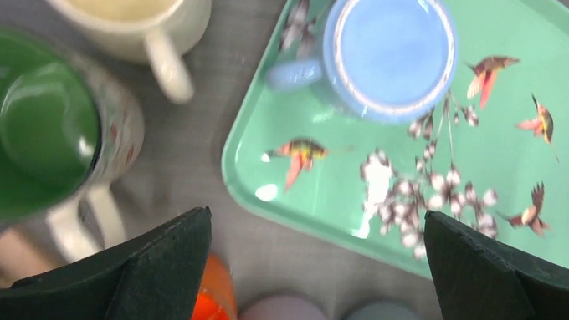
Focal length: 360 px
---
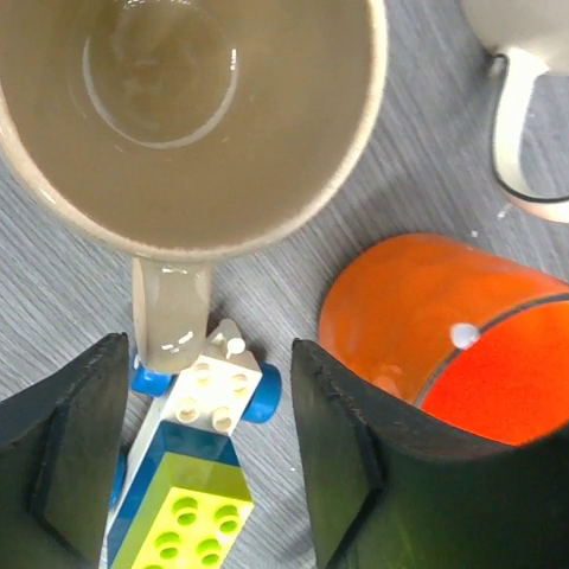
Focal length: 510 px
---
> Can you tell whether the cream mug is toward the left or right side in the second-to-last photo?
Left.
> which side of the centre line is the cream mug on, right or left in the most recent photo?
Left.
